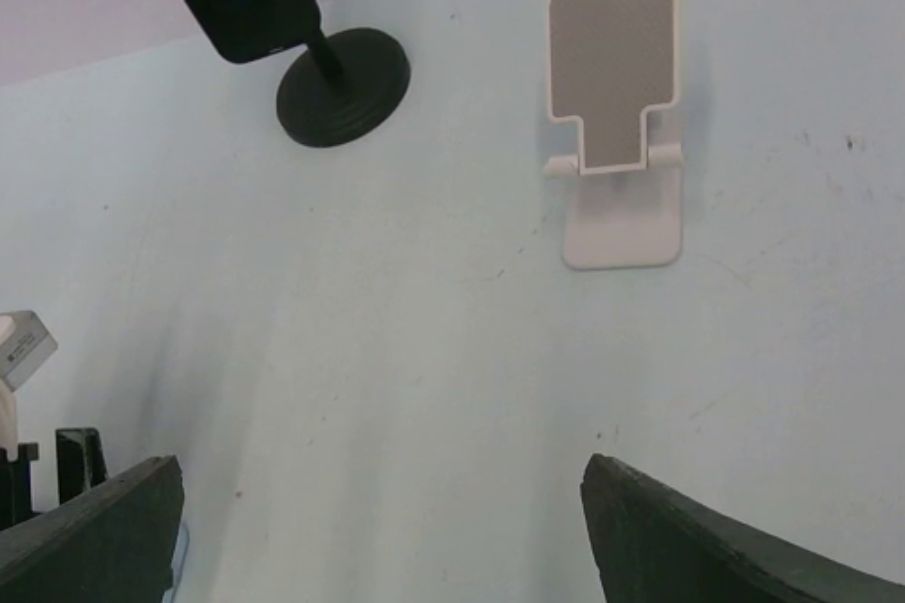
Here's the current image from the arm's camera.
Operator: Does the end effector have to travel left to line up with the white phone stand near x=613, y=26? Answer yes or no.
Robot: No
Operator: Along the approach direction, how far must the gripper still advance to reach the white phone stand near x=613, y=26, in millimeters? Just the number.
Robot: 281
